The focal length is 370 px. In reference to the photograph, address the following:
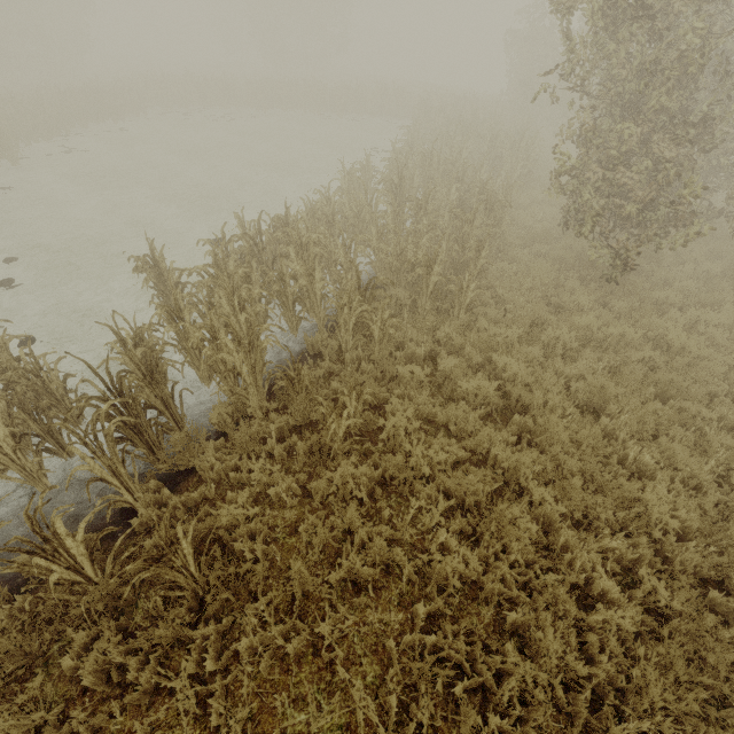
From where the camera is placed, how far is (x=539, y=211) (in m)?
12.0

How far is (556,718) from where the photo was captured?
3393mm

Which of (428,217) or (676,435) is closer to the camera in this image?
(676,435)

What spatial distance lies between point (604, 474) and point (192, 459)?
17.8 ft

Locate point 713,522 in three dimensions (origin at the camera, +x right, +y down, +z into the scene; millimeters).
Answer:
(4538, 2033, 4801)

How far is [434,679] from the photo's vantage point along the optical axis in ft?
11.7

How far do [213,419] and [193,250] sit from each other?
26.2 feet

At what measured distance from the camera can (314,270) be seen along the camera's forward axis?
6.82 meters

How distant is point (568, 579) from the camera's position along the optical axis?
4.01 m

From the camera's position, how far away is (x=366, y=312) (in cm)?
631

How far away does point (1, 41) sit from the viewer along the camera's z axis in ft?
99.5

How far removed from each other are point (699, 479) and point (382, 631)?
463 cm

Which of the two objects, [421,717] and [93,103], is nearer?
[421,717]

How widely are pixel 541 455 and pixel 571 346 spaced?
8.67 ft

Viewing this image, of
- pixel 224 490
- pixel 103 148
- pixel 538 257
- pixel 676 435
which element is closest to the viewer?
pixel 224 490

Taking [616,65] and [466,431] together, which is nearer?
[466,431]

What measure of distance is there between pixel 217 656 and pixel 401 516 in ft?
7.96

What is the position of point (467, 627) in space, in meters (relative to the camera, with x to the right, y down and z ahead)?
(1.02, 2.64, 3.71)

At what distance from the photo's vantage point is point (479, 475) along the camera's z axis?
485 cm

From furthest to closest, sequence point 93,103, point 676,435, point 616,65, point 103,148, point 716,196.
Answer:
1. point 93,103
2. point 103,148
3. point 716,196
4. point 616,65
5. point 676,435

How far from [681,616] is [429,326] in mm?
5122

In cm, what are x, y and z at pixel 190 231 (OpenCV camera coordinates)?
(-598, -461, 1246)

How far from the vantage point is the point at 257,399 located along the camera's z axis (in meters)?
5.47
